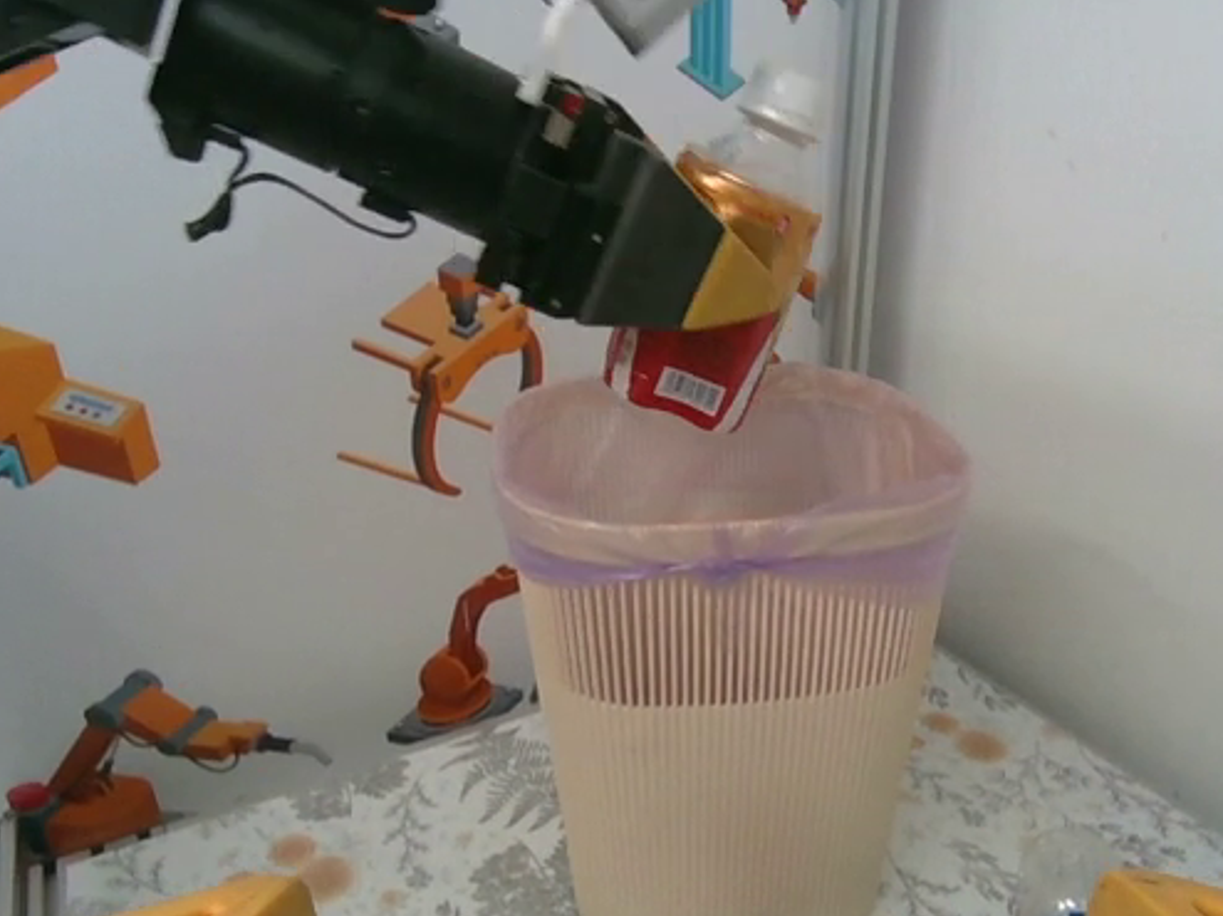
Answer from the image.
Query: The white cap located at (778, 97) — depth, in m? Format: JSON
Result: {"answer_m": 0.340}
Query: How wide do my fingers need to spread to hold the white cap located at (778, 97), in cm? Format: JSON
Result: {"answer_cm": 2.7}
